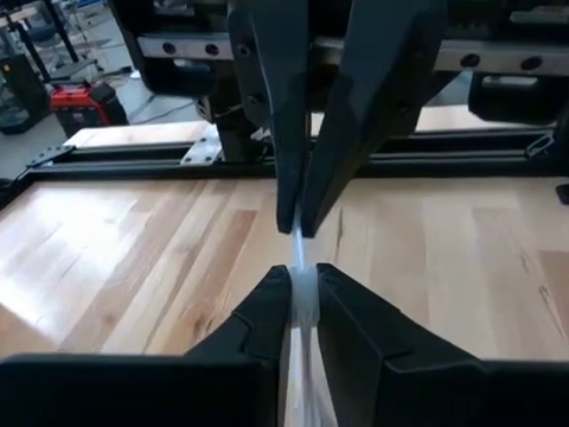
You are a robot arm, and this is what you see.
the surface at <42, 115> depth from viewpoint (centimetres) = 344
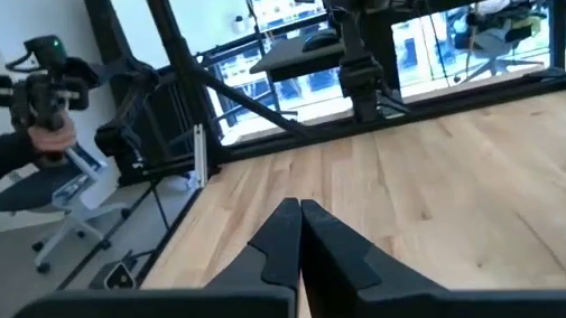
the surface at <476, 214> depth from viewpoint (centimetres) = 45
